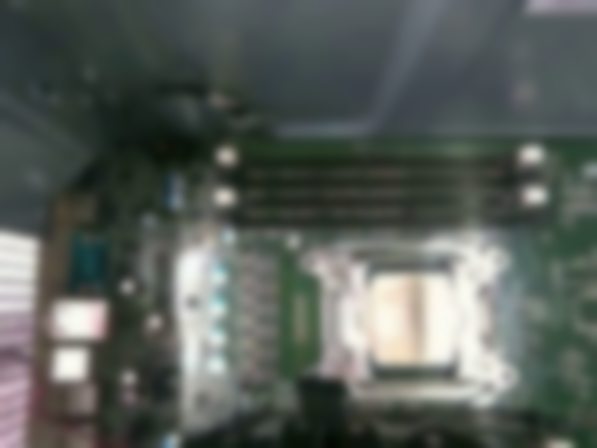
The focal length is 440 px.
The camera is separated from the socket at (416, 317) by 20.8 cm.
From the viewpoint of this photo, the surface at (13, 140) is 13.6 cm away.
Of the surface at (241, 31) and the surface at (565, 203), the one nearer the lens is the surface at (241, 31).
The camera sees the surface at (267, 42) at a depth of 15.0 cm.
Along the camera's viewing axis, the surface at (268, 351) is 20.7 cm out.
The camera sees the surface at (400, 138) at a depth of 23.1 cm.
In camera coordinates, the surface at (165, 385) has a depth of 20.6 cm.
